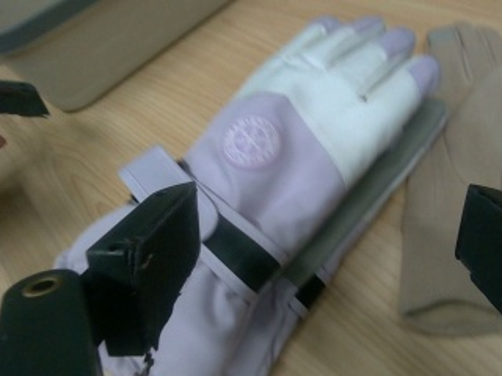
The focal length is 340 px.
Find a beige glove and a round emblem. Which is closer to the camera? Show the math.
Beige glove: pixel (494, 151), depth ≈ 21.6 cm
Round emblem: pixel (251, 141), depth ≈ 16.4 cm
Depths: 16.4 < 21.6
Answer: round emblem
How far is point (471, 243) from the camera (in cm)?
9.1
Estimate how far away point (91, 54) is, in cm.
31.1
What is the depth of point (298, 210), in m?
0.157
